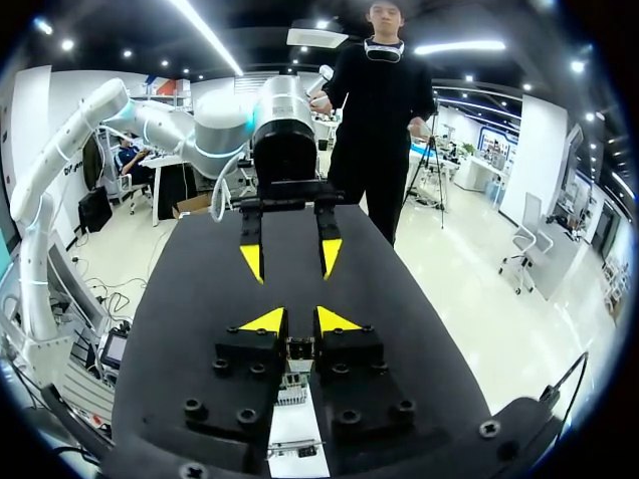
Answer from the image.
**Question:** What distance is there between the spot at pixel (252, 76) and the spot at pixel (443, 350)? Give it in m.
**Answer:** 6.8

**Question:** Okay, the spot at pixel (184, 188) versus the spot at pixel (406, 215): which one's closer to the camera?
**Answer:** spot at pixel (184, 188)

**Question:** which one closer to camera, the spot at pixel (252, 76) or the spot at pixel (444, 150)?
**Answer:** spot at pixel (444, 150)

